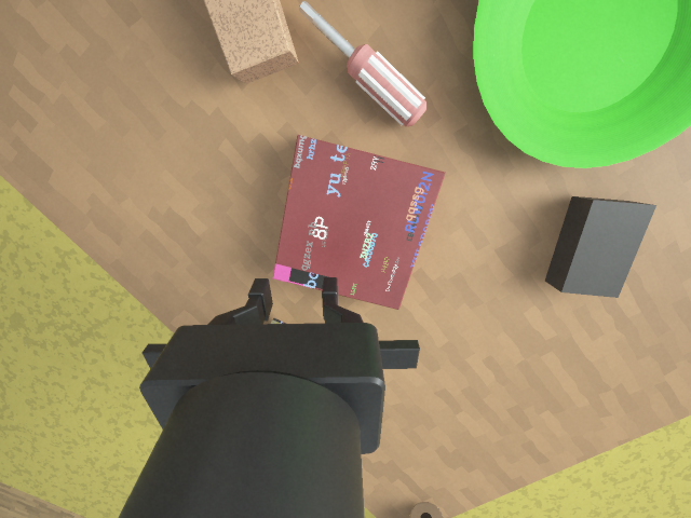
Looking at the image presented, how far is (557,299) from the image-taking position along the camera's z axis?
0.224 m

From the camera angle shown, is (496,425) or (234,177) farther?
(496,425)

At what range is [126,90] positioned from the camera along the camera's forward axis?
0.646 ft

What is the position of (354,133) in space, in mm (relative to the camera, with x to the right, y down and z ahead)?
(6, -84, 196)

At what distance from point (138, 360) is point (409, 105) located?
1.009 feet

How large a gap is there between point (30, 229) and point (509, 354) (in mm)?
398

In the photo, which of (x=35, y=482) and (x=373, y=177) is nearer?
(x=373, y=177)

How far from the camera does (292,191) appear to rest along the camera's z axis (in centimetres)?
18.8

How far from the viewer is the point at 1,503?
154.5cm

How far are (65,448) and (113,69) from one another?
377mm

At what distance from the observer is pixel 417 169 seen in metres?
0.179

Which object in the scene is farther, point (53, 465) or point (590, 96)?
point (53, 465)

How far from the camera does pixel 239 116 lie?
19.8 centimetres

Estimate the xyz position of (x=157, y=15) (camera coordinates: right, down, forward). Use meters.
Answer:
(-0.116, -0.150, 0.182)

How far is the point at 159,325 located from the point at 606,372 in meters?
0.378

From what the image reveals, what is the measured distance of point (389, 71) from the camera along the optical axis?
168 millimetres

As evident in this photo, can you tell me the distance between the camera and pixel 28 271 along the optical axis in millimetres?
247
